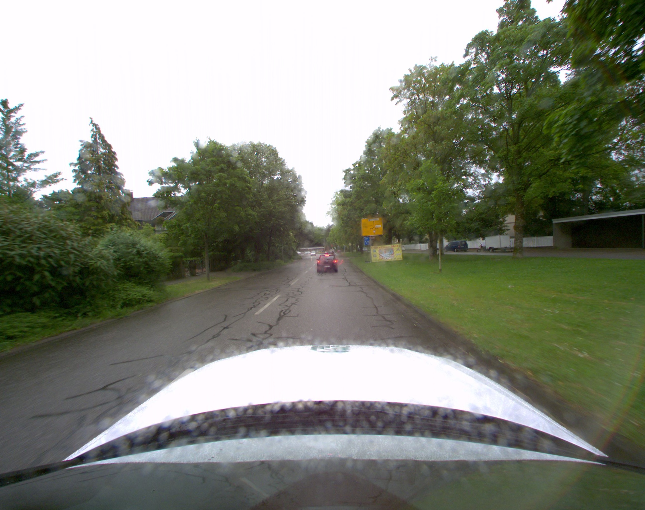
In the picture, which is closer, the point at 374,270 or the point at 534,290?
the point at 534,290

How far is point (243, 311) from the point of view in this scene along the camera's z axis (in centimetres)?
673

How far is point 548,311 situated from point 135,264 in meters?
11.6

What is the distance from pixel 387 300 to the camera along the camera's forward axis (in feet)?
25.7

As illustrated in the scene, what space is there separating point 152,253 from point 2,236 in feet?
13.0

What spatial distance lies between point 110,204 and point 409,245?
66442 mm

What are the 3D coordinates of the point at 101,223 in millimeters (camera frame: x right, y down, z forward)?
(-16574, -2165, 17776)

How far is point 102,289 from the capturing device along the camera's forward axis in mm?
7079

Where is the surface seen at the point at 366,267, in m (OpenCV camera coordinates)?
(3.55, 1.20, 21.45)

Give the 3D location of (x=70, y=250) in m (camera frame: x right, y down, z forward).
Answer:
(-6.57, -0.08, 6.17)

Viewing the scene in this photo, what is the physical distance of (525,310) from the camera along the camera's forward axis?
16.6 ft

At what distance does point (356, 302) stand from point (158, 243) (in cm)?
778

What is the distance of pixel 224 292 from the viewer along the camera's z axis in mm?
10877

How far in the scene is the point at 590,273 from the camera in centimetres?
895

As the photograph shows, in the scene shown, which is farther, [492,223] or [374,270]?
[492,223]

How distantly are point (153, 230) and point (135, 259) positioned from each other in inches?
1225

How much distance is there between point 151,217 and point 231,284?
27.9m

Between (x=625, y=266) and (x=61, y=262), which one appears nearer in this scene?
(x=61, y=262)

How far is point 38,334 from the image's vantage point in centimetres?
521

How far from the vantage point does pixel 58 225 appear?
628 cm

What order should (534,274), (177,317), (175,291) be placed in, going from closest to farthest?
(177,317) → (534,274) → (175,291)

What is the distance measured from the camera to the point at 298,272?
20085mm

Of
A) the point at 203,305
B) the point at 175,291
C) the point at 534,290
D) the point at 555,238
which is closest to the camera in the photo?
the point at 534,290
